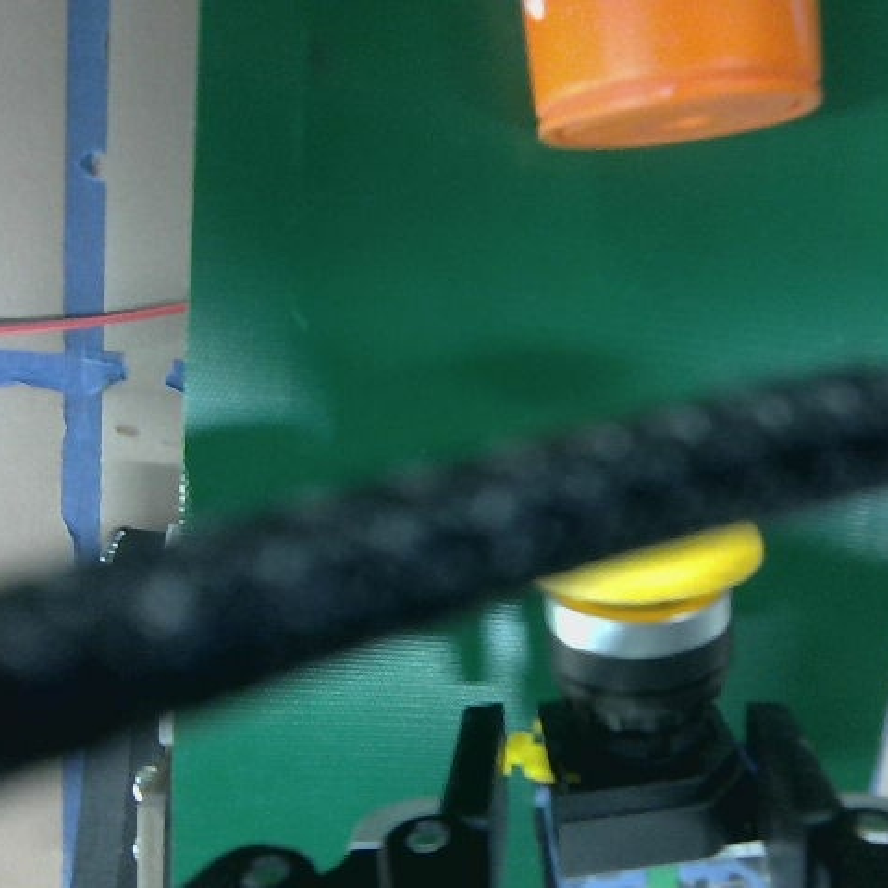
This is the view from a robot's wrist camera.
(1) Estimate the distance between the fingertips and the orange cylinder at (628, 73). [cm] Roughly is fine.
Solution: 12 centimeters.
